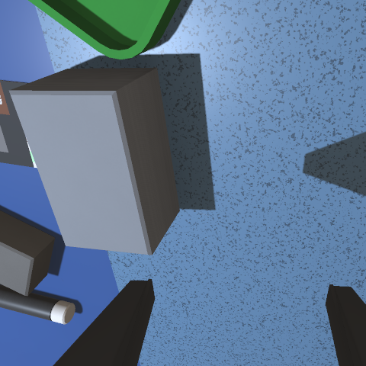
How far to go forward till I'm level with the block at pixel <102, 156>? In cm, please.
5.2
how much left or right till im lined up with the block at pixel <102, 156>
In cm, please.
left by 6.1
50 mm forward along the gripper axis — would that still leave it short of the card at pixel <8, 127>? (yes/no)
yes
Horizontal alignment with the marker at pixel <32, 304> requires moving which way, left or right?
left
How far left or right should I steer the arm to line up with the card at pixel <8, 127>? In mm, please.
left by 140
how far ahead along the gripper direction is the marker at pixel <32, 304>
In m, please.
0.097
